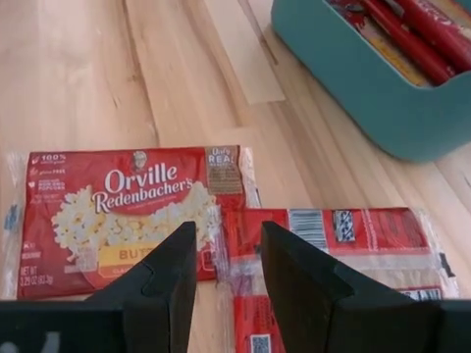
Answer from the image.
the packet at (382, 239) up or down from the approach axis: Down.
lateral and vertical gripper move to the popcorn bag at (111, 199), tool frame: 7.5 centimeters to the left, 3.9 centimeters down.
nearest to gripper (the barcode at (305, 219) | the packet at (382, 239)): The barcode.
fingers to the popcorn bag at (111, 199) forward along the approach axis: 11.2 centimeters.
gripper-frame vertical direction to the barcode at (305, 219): Down.
